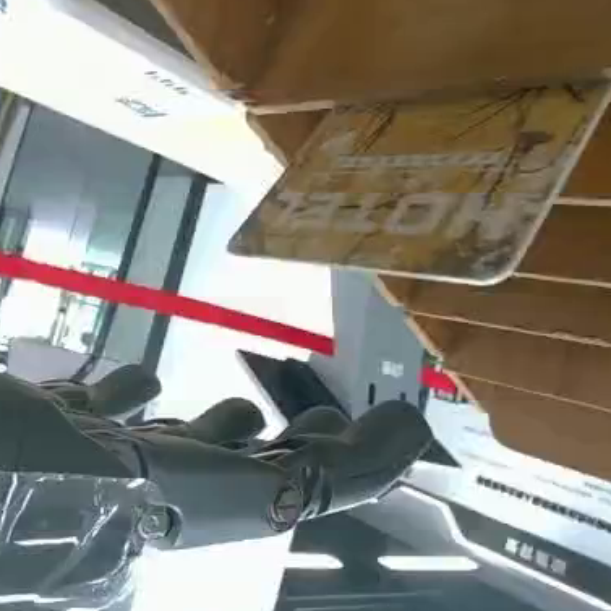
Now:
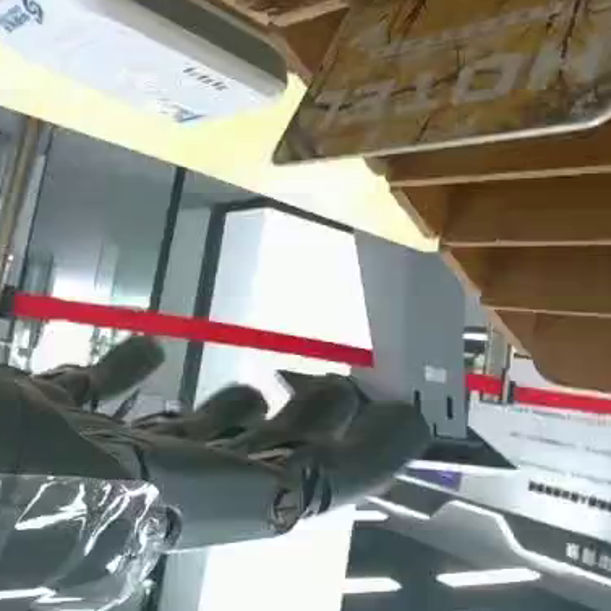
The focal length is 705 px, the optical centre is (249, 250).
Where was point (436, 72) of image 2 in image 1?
[381, 195]
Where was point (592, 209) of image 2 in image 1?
[529, 296]
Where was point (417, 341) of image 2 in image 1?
[375, 339]
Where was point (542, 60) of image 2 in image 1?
[465, 208]
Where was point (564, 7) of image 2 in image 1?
[499, 159]
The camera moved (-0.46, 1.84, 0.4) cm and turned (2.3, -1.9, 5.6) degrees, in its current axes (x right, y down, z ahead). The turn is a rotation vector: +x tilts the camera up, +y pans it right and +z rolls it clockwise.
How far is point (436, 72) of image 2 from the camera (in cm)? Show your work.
Match in image 1: (381, 195)
Lens distortion: small
Corrected for the turn = (381, 195) rotated by (-2.3, 1.9, -5.6) degrees = (400, 209)
Disparity in y = 209 - 72 = 137 px
Pixels from centre = 209 - 250 = -41 px
Depth = (focal length * move down - pixels from centre * move ahead) / disparity = (705 * 1.84 - (-41) * 0.4) / 137 = (1297.2 - (-16.4)) / 137 = 1313.6 / 137 = 9.6 cm
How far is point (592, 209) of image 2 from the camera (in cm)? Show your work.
Match in image 1: (529, 296)
Lens distortion: small
Corrected for the turn = (529, 296) rotated by (-2.3, 1.9, -5.6) degrees = (562, 296)
Disparity in y = 296 - 209 = 87 px
Pixels from centre = 296 - 250 = 46 px
Depth = (focal length * move down - pixels from centre * move ahead) / disparity = (705 * 1.84 - 46 * 0.4) / 87 = (1297.2 - 18.4) / 87 = 1278.8 / 87 = 14.7 cm
